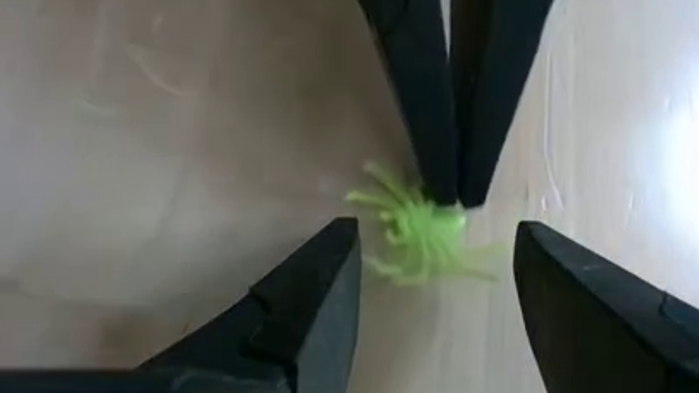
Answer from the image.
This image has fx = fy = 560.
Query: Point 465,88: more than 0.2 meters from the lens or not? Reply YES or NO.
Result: NO
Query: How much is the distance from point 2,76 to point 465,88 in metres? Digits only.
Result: 0.071
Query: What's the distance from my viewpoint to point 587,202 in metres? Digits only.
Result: 0.114
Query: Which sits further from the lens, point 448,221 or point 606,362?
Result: point 448,221
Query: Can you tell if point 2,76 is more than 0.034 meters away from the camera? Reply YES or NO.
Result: YES
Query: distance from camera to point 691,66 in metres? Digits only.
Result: 0.134
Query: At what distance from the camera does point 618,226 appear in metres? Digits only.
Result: 0.115
